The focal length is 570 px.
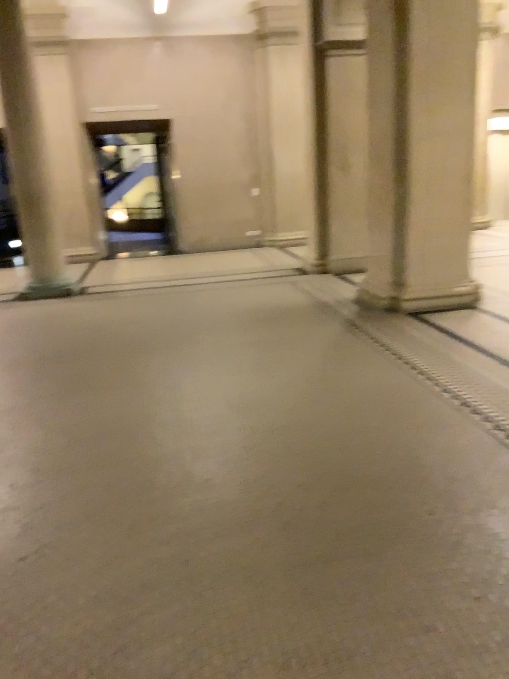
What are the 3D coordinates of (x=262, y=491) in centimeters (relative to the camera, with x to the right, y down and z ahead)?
(5, 78, 280)

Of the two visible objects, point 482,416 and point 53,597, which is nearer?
point 53,597

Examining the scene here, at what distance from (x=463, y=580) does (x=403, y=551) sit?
252mm

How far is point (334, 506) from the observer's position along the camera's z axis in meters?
2.63

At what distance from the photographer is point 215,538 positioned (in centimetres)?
245

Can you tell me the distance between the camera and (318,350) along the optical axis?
4.92m

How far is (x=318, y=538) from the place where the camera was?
2.41m

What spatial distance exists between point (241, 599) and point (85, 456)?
1.50 meters

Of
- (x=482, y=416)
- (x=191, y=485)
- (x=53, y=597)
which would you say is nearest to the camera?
(x=53, y=597)

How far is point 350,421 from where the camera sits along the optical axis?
352 cm

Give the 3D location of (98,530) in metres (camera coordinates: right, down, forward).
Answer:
(-0.70, 0.89, 2.54)

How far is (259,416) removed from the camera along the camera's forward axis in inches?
145

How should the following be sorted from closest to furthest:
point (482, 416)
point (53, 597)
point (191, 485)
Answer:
1. point (53, 597)
2. point (191, 485)
3. point (482, 416)

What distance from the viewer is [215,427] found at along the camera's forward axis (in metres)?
3.56

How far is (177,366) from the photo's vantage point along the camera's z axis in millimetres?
4723

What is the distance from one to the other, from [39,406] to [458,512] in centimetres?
287

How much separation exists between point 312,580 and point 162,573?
1.96 ft

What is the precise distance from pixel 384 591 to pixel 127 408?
7.58 feet

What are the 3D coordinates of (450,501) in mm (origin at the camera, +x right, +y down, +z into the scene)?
(912, 782, 2621)

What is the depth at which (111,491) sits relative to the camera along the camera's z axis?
2863 mm

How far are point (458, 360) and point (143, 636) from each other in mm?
3297

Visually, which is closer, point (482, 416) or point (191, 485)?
point (191, 485)
